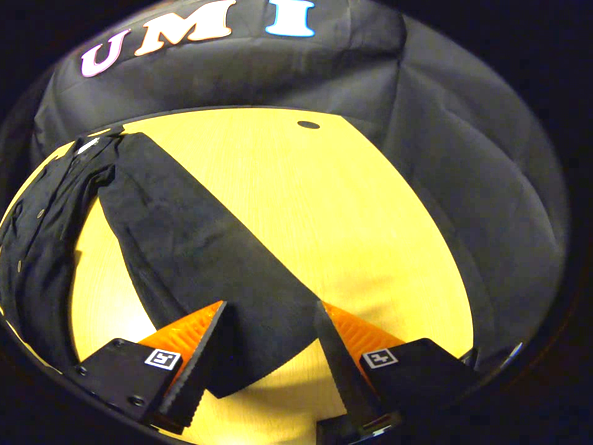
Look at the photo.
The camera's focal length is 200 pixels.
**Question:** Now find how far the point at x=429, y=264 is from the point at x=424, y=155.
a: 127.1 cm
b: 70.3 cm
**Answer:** b

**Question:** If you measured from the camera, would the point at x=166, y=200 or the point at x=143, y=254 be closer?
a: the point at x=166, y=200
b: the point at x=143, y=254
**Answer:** b

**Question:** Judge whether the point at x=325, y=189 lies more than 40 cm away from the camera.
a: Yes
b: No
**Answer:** b

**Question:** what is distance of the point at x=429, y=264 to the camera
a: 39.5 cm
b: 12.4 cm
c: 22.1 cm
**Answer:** c

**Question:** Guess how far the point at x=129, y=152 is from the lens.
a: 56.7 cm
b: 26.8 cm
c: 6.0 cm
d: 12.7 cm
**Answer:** b

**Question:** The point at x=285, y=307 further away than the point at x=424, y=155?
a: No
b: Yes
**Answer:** a

